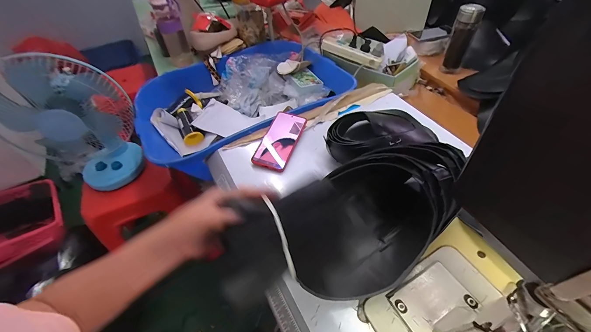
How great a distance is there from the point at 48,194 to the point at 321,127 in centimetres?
147.8

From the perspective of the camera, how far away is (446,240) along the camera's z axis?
0.437 meters

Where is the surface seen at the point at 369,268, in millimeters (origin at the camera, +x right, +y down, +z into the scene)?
(111, 155, 407)

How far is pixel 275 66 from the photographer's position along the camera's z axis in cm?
99.4

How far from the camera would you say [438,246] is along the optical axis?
0.435 meters

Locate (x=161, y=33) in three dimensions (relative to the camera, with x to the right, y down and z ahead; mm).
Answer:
(-476, -473, 962)

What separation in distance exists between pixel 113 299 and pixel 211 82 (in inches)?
33.21

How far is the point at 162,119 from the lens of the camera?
855 mm

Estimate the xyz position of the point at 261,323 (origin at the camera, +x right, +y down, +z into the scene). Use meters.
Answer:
(-0.135, 0.625, 1.074)

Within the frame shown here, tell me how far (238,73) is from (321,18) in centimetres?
43.5

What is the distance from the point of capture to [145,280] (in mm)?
336

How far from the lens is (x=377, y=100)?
0.749 m

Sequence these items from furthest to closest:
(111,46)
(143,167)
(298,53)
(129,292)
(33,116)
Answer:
(111,46) → (298,53) → (143,167) → (33,116) → (129,292)

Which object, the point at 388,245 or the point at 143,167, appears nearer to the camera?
the point at 388,245

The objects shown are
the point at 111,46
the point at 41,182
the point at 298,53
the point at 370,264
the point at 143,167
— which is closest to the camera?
the point at 370,264

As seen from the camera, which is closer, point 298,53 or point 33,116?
point 33,116

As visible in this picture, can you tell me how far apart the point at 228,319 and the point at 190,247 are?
0.959 meters

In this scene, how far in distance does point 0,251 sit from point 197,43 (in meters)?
1.179

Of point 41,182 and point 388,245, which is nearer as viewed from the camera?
point 388,245

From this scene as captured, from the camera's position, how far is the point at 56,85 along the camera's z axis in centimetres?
75.8

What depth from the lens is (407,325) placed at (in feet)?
1.238

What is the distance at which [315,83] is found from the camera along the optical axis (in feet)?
3.065

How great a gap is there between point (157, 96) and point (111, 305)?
2.413ft
